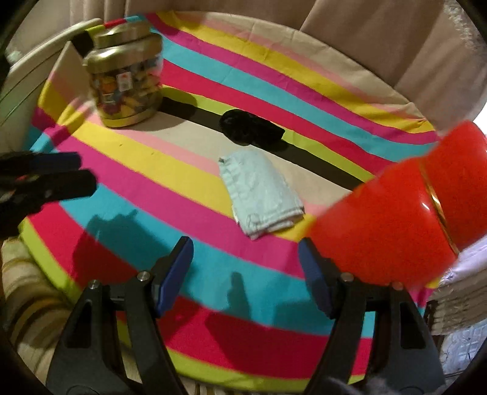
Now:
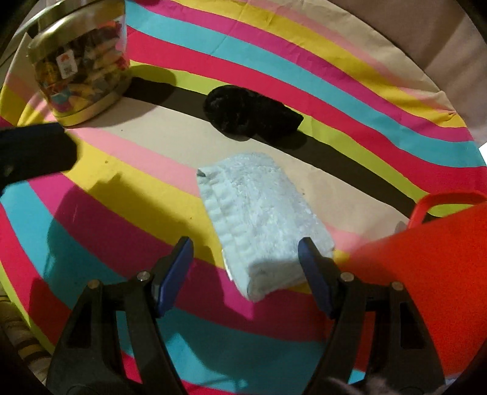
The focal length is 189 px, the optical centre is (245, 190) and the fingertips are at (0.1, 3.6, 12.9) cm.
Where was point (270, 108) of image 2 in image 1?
[262, 125]
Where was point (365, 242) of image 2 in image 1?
[330, 210]
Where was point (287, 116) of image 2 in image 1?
[273, 130]
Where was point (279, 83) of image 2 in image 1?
[271, 106]
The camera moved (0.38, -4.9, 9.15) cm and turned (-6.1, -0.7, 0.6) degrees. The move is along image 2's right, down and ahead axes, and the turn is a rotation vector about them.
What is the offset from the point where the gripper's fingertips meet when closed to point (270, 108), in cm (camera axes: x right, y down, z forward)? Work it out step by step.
Match in image 1: (262, 125)
Lens distortion: small
With the camera's turn undone = (262, 125) rotated by (6.1, 0.7, -0.6) degrees = (264, 101)
Shift in y = 101 − 108 = -7 px, too small to triangulate
Estimated depth ≈ 17.1 cm
Right of the camera ≈ 2.4 cm
Down from the camera ≈ -7.9 cm
From the fingertips = (right, down, depth) − fingertips = (2.4, -7.9, 17.1) − (0.1, 3.6, 12.9) = (2.3, -11.5, 4.2) cm
Between the fingers? no
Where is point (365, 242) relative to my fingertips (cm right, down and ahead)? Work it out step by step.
Match in image 1: (330, 210)
Lens distortion: too large to triangulate
Estimated depth ≈ 16.6 cm
Right of the camera ≈ 12.8 cm
Down from the camera ≈ 5.6 cm
From the fingertips = (right, down, depth) − fingertips = (12.8, 5.6, 16.6) − (0.1, 3.6, 12.9) = (12.7, 2.0, 3.7) cm
Between the fingers? no
